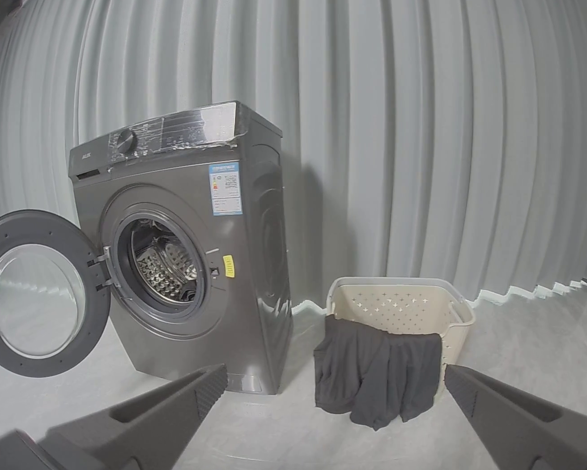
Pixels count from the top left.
(1) Does the point at (254,301) appear closer to the camera than the point at (498,153) in this picture?
Solution: Yes.
(2) Measure the point at (174,366) to the point at (253,199), straight line. Roughly is fine.
Solution: 655 millimetres.
(3) By how much does the camera's distance to the point at (174,366) exceed its distance to the point at (253,199)? Roughly is fine.
Solution: 163 millimetres.
